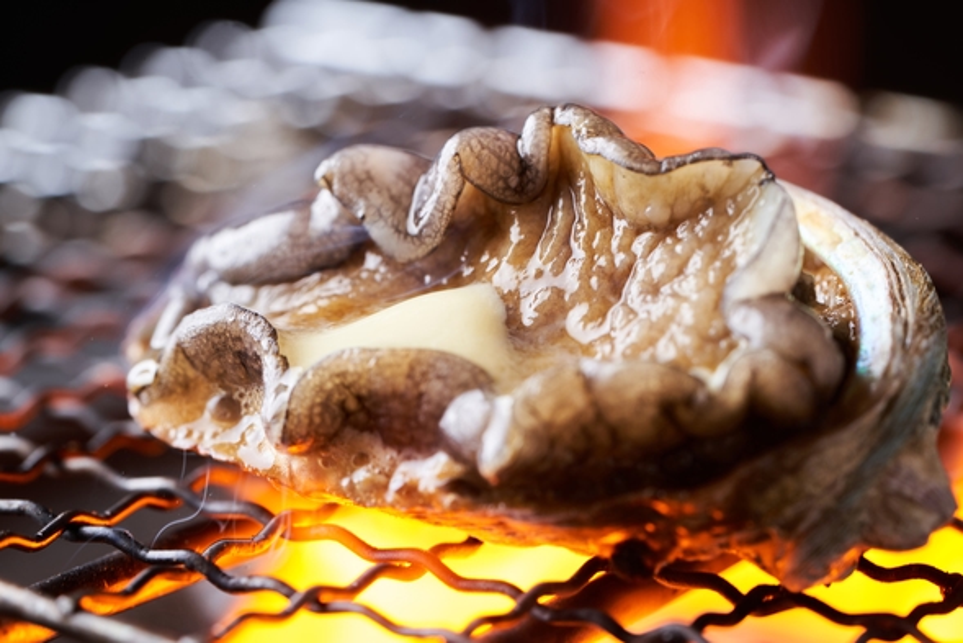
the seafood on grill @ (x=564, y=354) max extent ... 9.9 centimeters
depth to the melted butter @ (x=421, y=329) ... 18.2 centimeters
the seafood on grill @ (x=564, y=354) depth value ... 18.0 centimeters
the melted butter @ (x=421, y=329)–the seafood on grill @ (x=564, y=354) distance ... 1.9 centimeters
